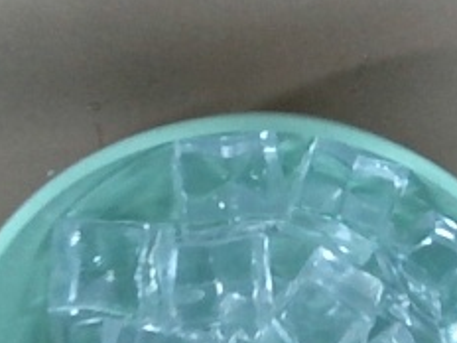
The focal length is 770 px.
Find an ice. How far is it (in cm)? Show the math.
Position in the image: (324, 318)
Edges: (285, 294), (362, 338)
Span in pixels = sqrt((362 - 285)^2 + (338 - 294)^2) = 89 px
True span ≈ 2.0 cm
Depth = focal length * true span / span in pixels = 770 * 2.0 / 89 = 17.3 cm
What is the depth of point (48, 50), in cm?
19.1
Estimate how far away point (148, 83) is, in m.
0.194
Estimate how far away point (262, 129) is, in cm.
16.6
